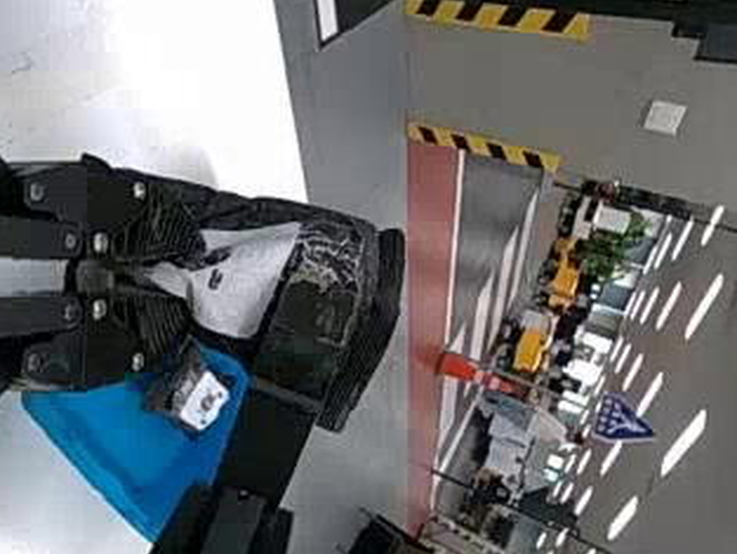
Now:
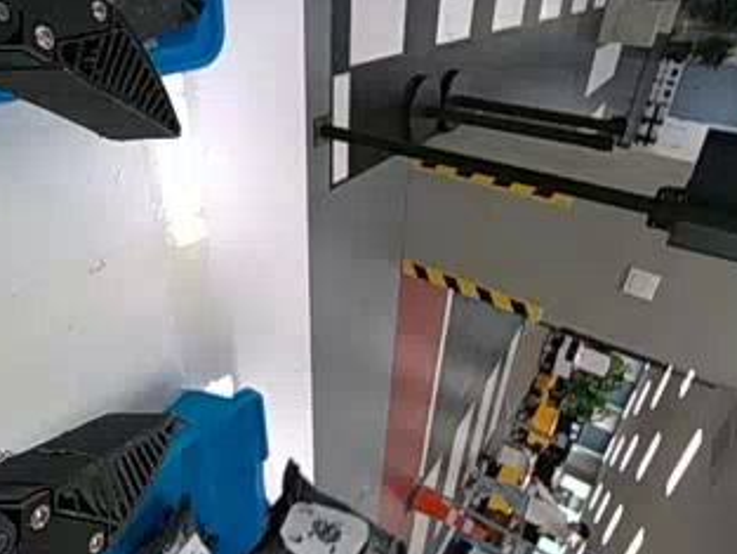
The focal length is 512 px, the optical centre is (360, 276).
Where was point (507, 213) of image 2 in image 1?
[516, 55]
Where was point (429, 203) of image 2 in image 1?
[431, 56]
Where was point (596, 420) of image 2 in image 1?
[616, 279]
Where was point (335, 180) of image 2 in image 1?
[324, 36]
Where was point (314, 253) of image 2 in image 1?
[312, 121]
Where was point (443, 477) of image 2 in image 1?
[469, 341]
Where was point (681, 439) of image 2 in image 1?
[702, 286]
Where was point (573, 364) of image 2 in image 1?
[592, 224]
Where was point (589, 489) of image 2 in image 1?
[610, 343]
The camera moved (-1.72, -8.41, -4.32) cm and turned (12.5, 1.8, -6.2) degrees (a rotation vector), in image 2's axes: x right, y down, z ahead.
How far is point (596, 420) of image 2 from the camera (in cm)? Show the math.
In image 1: (616, 279)
Lens distortion: small
With the camera's turn undone = (616, 279) rotated by (-12.5, -1.8, 6.2) degrees = (596, 419)
Shift in y = 419 − 420 = -1 px, too small to triangulate
Depth ≈ 1053.9 cm
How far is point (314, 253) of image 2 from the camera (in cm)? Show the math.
In image 1: (312, 121)
Lens distortion: small
With the camera's turn undone = (312, 121) rotated by (-12.5, -1.8, 6.2) degrees = (308, 232)
Shift in y = 232 − 253 = -21 px
Pixels from centre = 232 − 276 = -44 px
Depth = (focal length × move down − pixels from centre × move ahead) ÷ shift = (512 × (-8.41) − (-44) × (-4.32)) ÷ (-21) = (-4305.92 − 190.08) ÷ (-21) = -4496 ÷ (-21) = 214.1 cm
